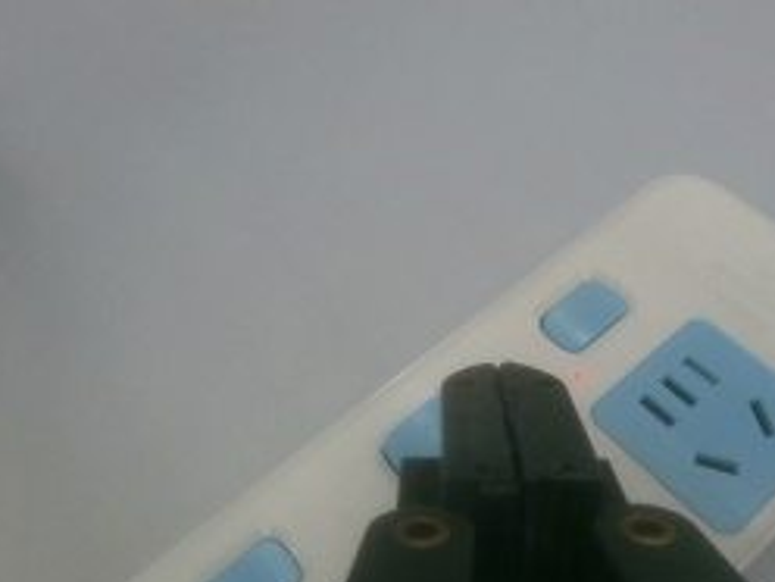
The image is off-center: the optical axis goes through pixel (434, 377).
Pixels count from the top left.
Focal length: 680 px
(1) in camera coordinates (x right, y down, z forward), what is the position of the power strip? use cm.
Solution: [6.0, -0.4, 13.5]
(2) Where is the pale blue button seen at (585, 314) located with respect to the camera? Answer as x, y, z in cm, with axes x right, y down, z forward.
Solution: [3.2, -1.3, 14.2]
